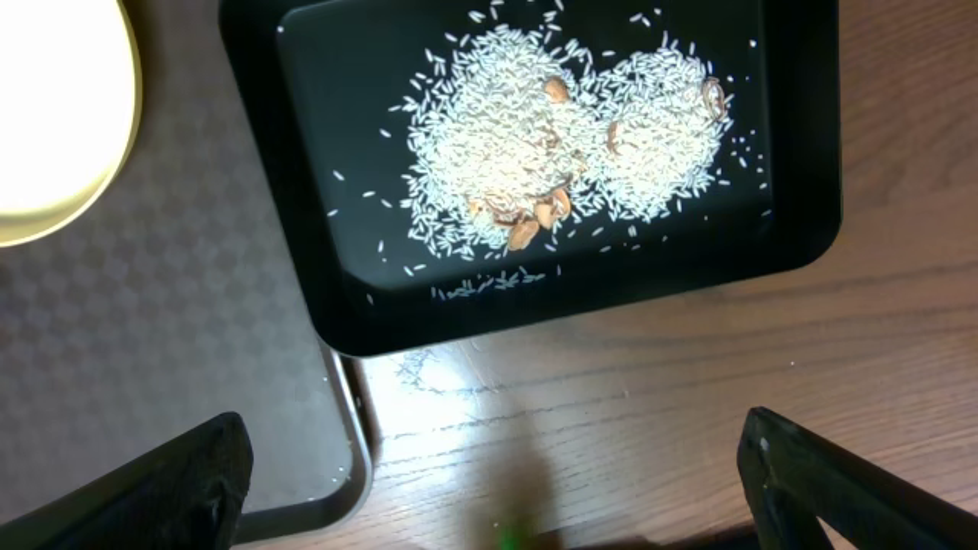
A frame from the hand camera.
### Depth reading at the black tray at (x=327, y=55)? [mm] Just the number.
254

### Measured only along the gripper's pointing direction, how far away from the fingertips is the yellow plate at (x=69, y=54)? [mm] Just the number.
196

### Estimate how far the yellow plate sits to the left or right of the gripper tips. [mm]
left 209

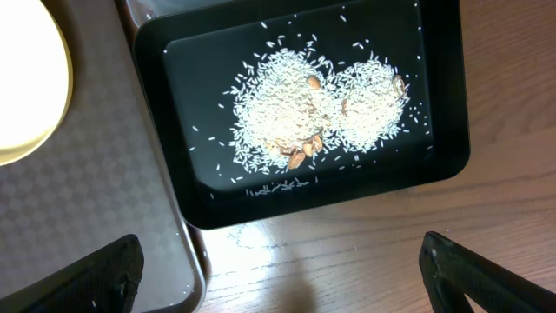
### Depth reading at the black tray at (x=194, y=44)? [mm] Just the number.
265

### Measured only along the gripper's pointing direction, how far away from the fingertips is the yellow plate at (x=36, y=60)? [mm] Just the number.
199

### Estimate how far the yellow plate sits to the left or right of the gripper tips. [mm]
left 224

